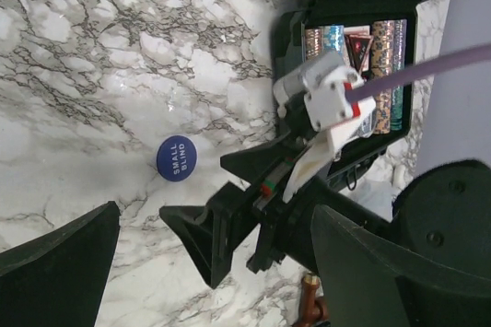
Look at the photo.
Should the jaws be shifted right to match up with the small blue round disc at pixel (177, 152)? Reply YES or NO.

NO

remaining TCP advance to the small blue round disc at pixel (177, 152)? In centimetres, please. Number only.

16.7

